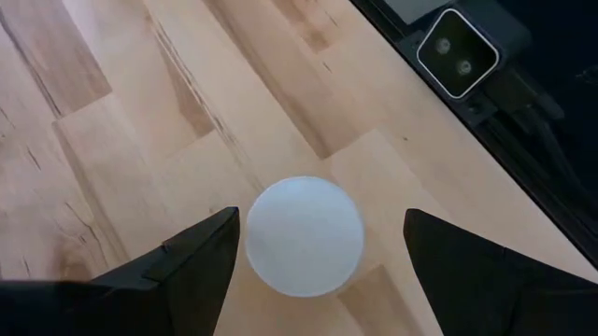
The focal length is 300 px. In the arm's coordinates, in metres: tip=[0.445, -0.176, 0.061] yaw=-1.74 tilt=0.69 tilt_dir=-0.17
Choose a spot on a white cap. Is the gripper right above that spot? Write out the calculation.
White cap: pixel (306, 236)
Spot straight below the gripper: (328, 223)
Offset right in the image ≈ -0.008 m
Offset up in the image ≈ -0.004 m
Image right, in the arm's axes = (cos(yaw), sin(yaw)) = (cos(-1.74), sin(-1.74)) = (-0.168, -0.986)
Image up, in the arm's axes = (-sin(yaw), cos(yaw)) = (0.986, -0.168)
Move = offset right × image right + offset up × image up = -0.008 × (-0.168, -0.986) + (-0.004) × (0.986, -0.168) = (-0.003, 0.009) m
New position = tip + move = (0.445, -0.176) + (-0.003, 0.009) = (0.442, -0.167) m
Distance to move = √((-0.003)² + 0.009²) = 0.009 m
Lined up (within 0.02 m)? 0.009 < 0.02, so yes
